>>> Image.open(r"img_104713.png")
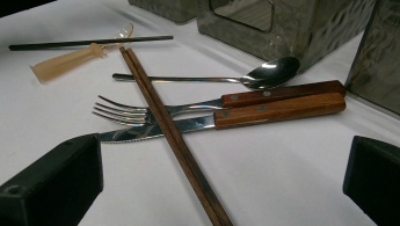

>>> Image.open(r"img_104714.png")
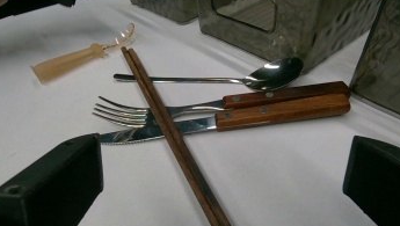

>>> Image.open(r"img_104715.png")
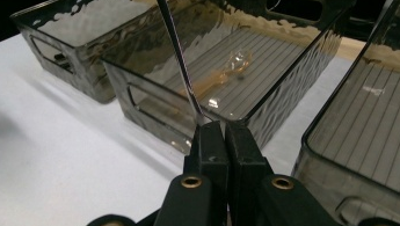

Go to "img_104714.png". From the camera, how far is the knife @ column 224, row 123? 7.4 inches or so.
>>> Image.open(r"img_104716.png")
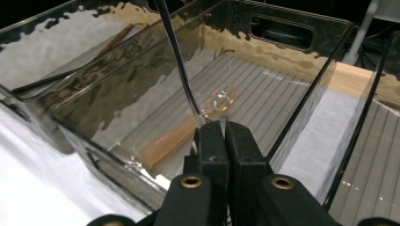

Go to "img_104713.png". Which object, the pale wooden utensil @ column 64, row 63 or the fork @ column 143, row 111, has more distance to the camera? The pale wooden utensil lies farther out.
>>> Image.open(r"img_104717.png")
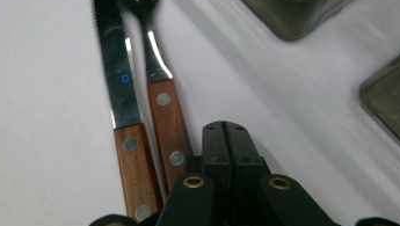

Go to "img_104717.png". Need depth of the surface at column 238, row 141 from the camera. I'd estimate 3.3 inches.
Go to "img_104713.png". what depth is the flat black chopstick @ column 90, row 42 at 12.8 inches.
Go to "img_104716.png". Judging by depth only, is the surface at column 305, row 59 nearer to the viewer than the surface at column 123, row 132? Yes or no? no
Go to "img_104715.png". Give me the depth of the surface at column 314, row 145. Estimated at 8.6 inches.
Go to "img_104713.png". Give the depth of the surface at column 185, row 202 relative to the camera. Around 6.1 inches.
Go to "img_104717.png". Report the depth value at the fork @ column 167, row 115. Estimated at 4.2 inches.
